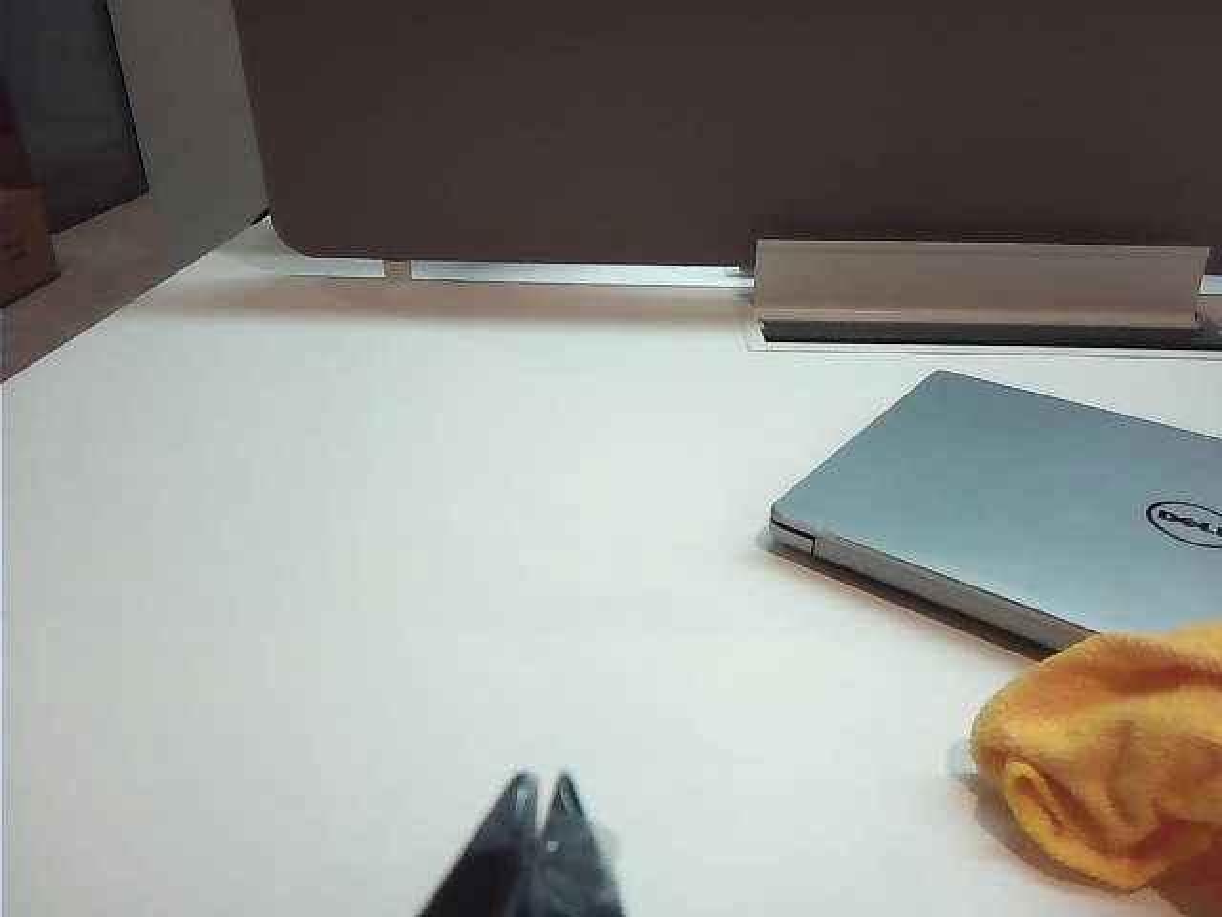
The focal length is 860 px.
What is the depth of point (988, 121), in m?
0.688
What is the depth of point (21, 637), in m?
0.356
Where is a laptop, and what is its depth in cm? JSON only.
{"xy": [1058, 520], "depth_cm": 40.3}
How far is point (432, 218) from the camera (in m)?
0.753
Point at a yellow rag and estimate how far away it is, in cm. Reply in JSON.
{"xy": [1100, 744], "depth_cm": 26.3}
